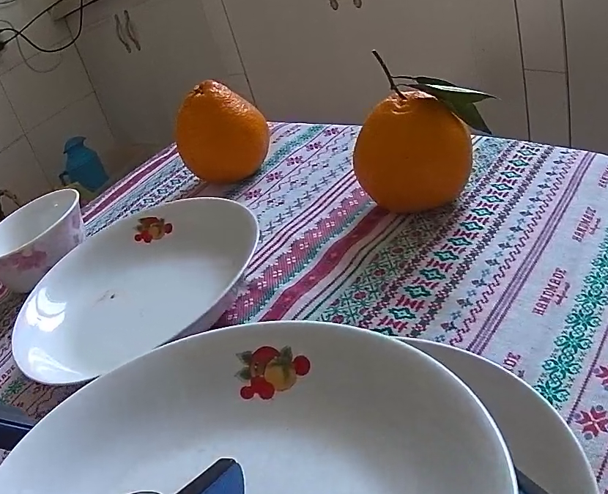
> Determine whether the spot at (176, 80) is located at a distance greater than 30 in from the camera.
Yes.
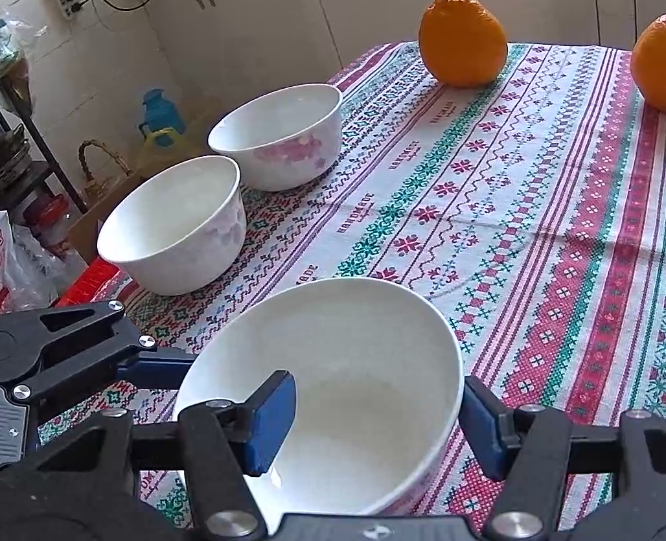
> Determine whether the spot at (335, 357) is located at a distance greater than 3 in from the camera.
Yes.
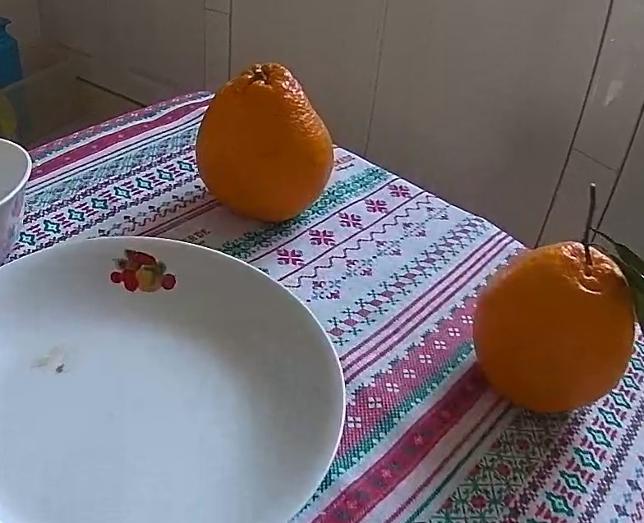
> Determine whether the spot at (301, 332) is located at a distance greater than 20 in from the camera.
No.
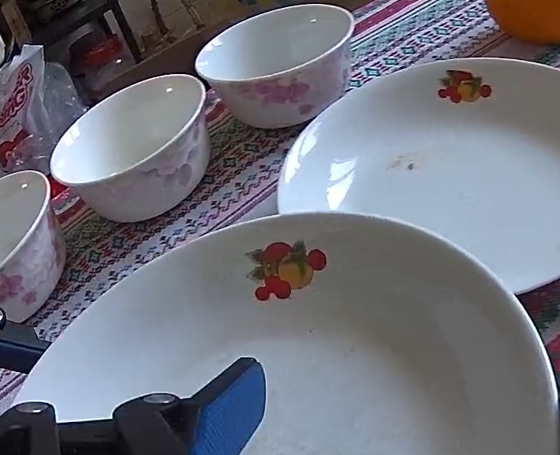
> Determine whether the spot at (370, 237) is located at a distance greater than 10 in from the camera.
No.
